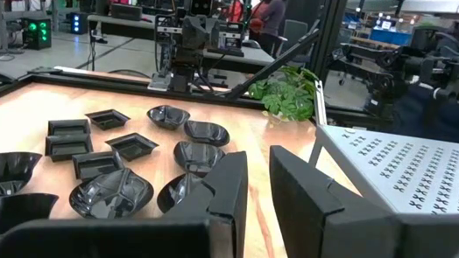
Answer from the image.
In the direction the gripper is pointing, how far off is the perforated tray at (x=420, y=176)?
About 7.9 centimeters.

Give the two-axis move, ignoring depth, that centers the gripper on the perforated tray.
Right 12.9 centimeters; down 6.3 centimeters.

